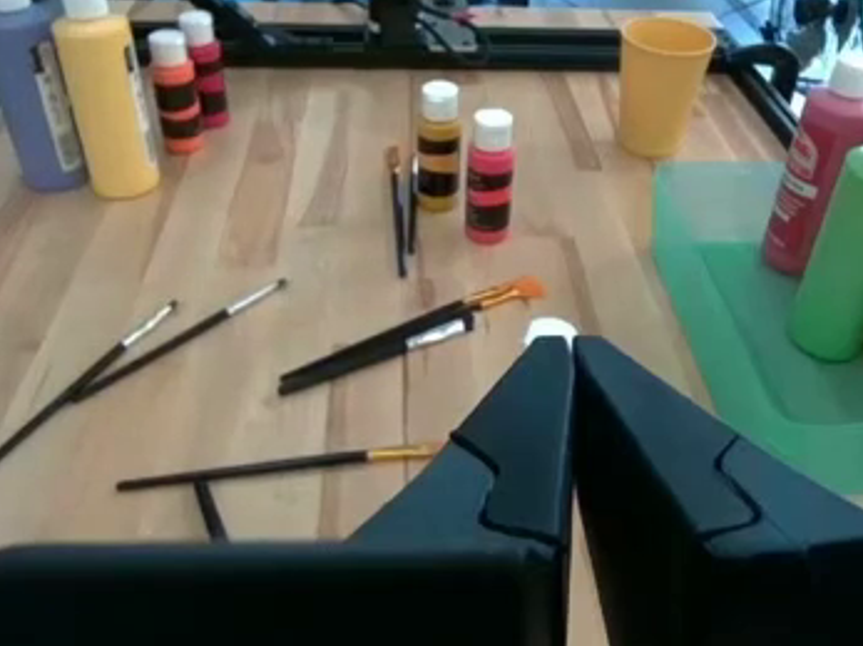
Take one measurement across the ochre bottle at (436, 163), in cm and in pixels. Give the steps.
True size ≈ 10.0 cm
Opposite edges: (434, 209), (442, 80)
Size in the image = √((442 - 434)² + (209 - 80)²) = 129 px
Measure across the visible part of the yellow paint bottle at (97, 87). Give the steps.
True size ≈ 5.0 cm
Opposite edges: (67, 95), (140, 77)
Size in the image = √((140 - 67)² + (95 - 77)²) = 75 px
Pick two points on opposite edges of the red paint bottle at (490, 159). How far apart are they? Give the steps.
True size ≈ 9.8 cm
Opposite edges: (485, 242), (494, 111)
Size in the image = √((494 - 485)² + (242 - 111)²) = 131 px
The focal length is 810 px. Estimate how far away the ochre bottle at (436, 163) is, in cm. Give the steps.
Distance = focal length × true size / size in the image = 810 × 10.0 / 129 = 62.8 cm
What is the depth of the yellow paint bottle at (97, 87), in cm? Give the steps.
Distance = focal length × true size / size in the image = 810 × 5.0 / 75 = 54.0 cm
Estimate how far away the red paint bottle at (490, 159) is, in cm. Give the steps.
Distance = focal length × true size / size in the image = 810 × 9.8 / 131 = 60.6 cm
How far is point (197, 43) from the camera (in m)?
0.655
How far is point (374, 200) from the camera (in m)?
0.637
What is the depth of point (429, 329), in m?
0.514
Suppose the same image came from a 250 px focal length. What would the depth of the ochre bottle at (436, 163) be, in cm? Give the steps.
Distance = focal length × true size / size in the image = 250 × 10.0 / 129 = 19.4 cm
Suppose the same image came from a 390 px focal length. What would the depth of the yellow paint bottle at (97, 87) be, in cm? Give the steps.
Distance = focal length × true size / size in the image = 390 × 5.0 / 75 = 26.0 cm
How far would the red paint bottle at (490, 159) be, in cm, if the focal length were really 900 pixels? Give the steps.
Distance = focal length × true size / size in the image = 900 × 9.8 / 131 = 67.3 cm
